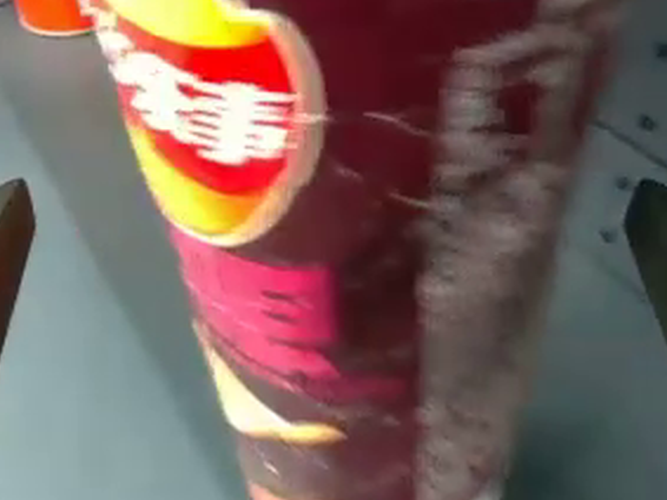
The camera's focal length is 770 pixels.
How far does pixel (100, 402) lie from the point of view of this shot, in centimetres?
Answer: 24.9 centimetres
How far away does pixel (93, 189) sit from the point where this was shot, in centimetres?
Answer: 31.8 centimetres
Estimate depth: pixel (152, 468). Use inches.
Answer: 9.2 inches
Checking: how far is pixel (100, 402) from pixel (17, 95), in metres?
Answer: 0.188 metres
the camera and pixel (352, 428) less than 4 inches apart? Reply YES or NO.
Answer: NO
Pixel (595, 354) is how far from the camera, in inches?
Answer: 10.0 inches
